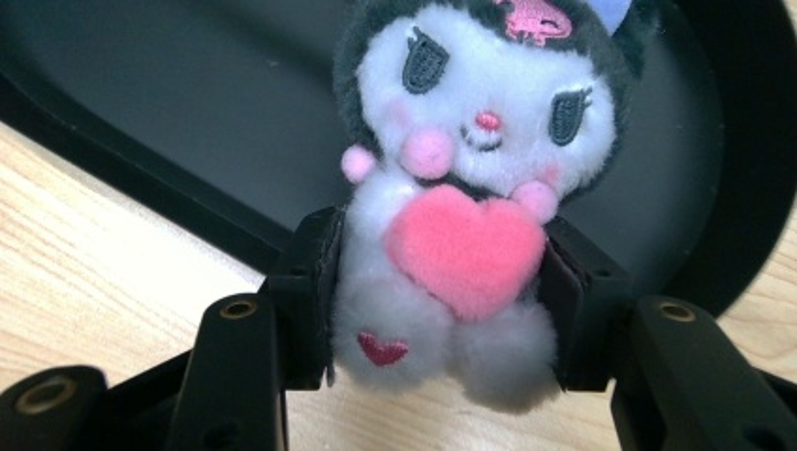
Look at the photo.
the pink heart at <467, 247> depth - 3 inches
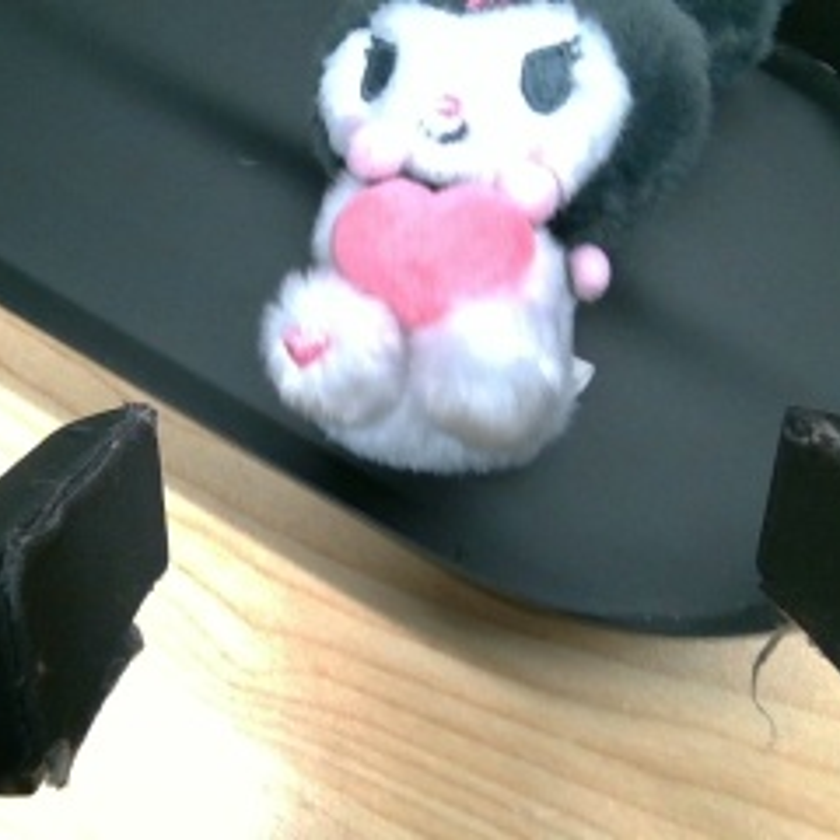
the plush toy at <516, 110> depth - 5 inches
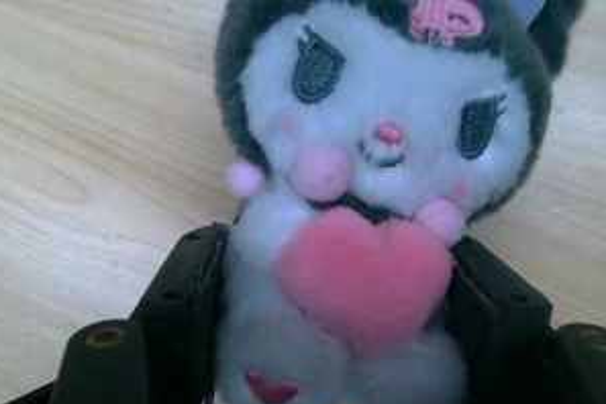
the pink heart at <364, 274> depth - 3 inches
